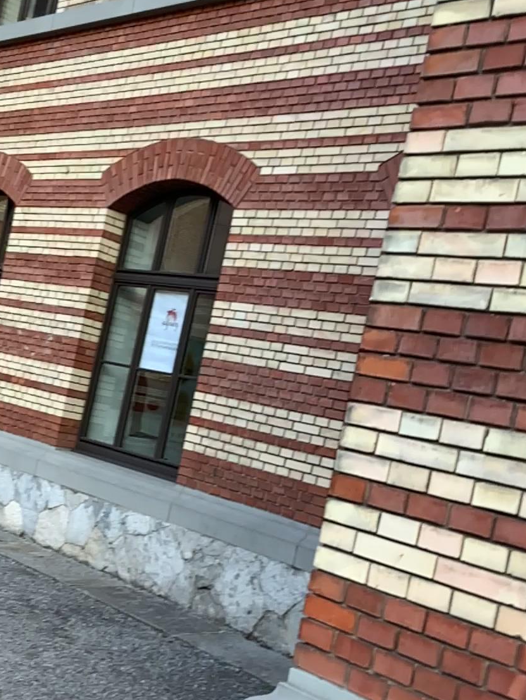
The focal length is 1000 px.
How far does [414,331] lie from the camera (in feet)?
9.16

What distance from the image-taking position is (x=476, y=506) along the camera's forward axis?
255 centimetres

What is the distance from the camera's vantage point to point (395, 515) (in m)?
2.70

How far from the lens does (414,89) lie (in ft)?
9.70

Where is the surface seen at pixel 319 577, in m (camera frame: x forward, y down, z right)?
(2.85, 0.65, 0.16)

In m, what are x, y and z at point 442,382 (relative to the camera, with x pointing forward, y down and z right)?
(2.69, 0.09, 0.47)

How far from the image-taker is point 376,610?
106 inches

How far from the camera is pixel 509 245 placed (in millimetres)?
2628

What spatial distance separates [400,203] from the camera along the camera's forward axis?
2.92m

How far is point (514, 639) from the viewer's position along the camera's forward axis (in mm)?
2413

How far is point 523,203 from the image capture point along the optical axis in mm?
2625
